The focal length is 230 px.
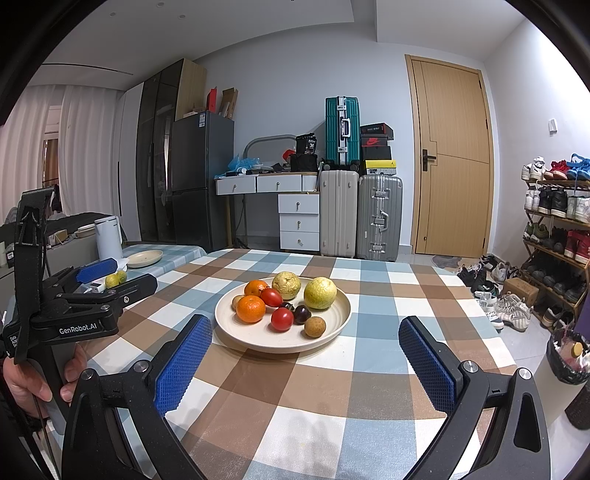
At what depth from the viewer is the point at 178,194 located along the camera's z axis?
6.745 feet

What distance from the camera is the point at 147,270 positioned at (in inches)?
28.93

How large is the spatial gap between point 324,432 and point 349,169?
1813 mm

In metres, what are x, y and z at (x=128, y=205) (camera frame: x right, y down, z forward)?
(-2.470, -0.701, 2.384)

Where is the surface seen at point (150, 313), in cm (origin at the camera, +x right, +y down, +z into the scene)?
(-27.1, 10.0, 31.9)

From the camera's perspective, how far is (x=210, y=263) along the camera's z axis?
57.0 cm

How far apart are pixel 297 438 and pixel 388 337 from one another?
0.185 meters

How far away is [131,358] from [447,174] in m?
2.526

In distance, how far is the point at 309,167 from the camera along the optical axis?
178.2cm

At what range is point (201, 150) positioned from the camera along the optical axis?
6.015 ft

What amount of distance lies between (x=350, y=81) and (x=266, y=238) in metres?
1.944

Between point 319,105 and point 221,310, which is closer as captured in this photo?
point 221,310

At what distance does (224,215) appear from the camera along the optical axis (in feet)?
7.317

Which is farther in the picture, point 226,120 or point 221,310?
point 226,120

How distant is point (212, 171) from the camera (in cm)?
196.5

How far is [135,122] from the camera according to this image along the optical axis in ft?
6.517

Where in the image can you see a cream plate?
[332, 332]

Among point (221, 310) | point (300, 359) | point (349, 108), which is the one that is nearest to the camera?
point (300, 359)
